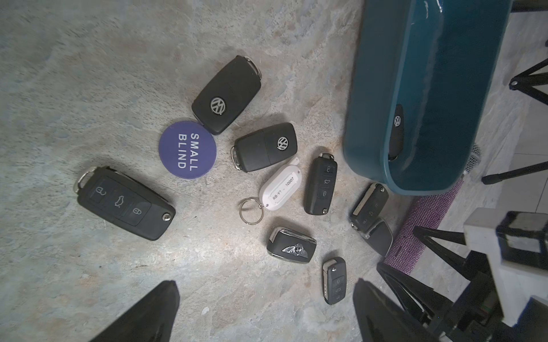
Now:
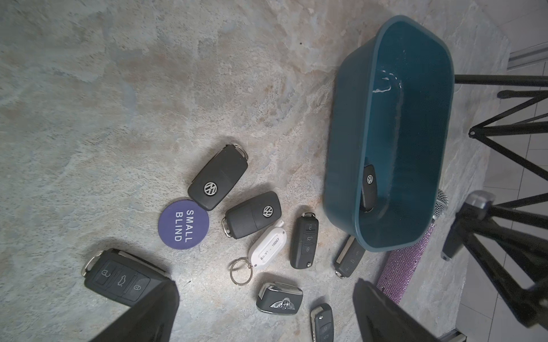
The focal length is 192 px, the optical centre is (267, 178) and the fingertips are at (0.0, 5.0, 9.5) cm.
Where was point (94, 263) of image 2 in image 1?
[87, 179]
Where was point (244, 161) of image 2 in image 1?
[257, 79]
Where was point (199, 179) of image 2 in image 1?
[204, 95]
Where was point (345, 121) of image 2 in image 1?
[377, 40]
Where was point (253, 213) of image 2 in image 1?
[266, 144]
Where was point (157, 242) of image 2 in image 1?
[159, 167]
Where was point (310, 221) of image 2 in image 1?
[329, 162]
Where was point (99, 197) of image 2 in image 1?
[90, 104]
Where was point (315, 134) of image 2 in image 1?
[338, 62]
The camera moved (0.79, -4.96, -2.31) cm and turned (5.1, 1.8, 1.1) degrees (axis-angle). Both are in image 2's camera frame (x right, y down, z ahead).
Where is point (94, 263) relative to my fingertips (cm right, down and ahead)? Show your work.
In image 1: (87, 179)
Lens distortion: small, but non-square pixels can throw off triangulation
Depth ≈ 16.3 cm
Right of the camera ≈ -14.7 cm
Down from the camera ≈ 6.7 cm
Offset = (right, down, depth) - fingertips = (-14.7, 6.7, 16.3) - (0.0, 5.0, 9.5) = (-14.7, 1.7, 6.8) cm
Between the fingers? no
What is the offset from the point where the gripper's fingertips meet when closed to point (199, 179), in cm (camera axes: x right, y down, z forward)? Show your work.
In image 1: (204, 95)
Lens distortion: small
With the camera's turn undone = (204, 95) rotated by (-5.1, -1.8, -1.1) degrees = (198, 115)
Shift in y = 115 - 179 = -64 px
Pixels from centre = 115 - 178 = -63 px
Depth = (focal length · move down - pixels from centre · move ahead) / shift = (192 · (-4.96) - (-63) · (-2.31)) / (-64) = (-952.32 - 145.53) / (-64) = -1097.85 / (-64) = 17.2 cm
Right of the camera = (x - centre x) · depth / focal length = (199 - 267) · 17.2 / 192 = -6.1 cm
Down from the camera = (y - centre y) · depth / focal length = (179 - 178) · 17.2 / 192 = 0.1 cm
Offset = (right, down, depth) - fingertips = (-6.1, 0.1, 17.2) - (0.0, 5.0, 9.5) = (-6.1, -4.9, 7.7) cm
Between the fingers? no
